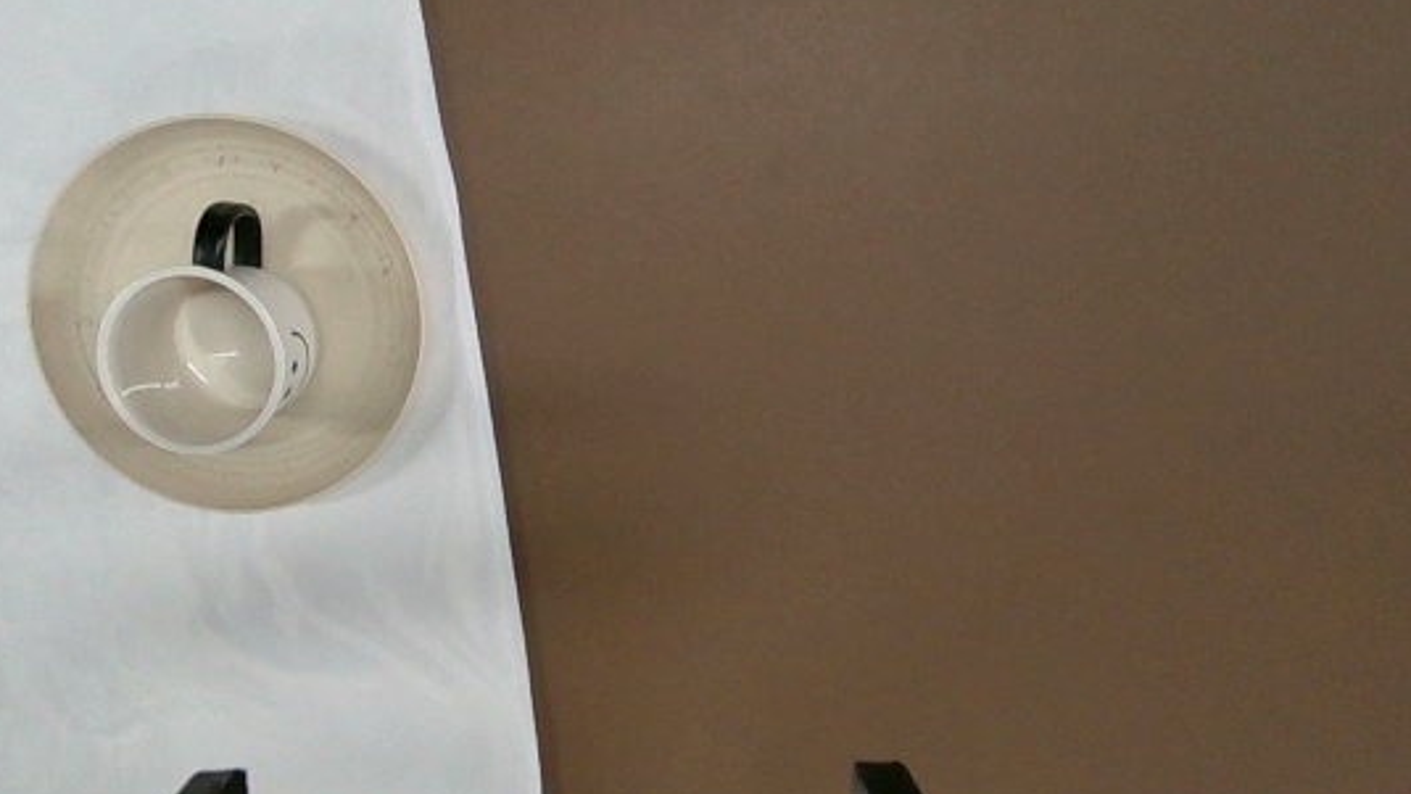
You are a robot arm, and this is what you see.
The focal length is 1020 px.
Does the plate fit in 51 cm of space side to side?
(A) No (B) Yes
(B)
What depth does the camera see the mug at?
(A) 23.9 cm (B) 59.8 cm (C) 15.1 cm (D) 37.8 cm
(B)
